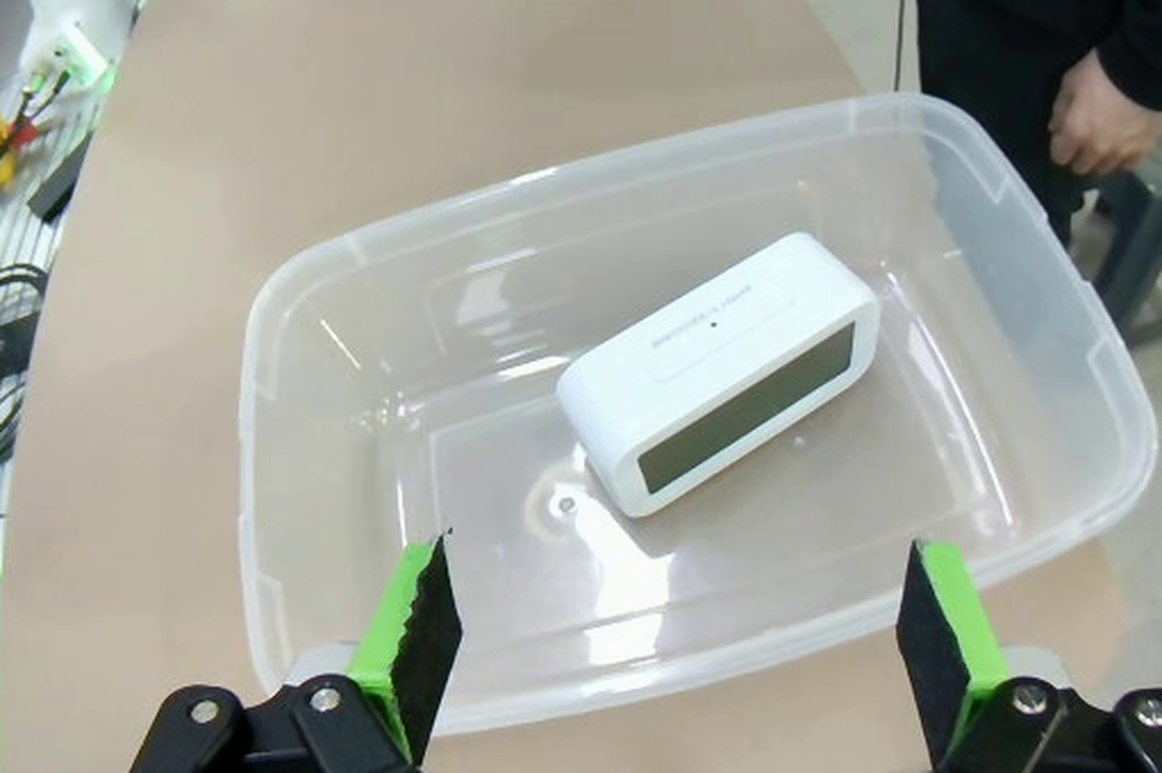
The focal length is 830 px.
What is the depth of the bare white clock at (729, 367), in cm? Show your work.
True size ≈ 13.3 cm
Edges: (587, 453), (868, 284)
Size in pixels = √((868 - 587)² + (453 - 284)²) = 328 px
Distance from the camera = focal length × true size / size in pixels = 830 × 13.3 / 328 = 33.7 cm
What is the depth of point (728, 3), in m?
0.561
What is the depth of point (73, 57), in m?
0.856
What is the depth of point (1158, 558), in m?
1.115
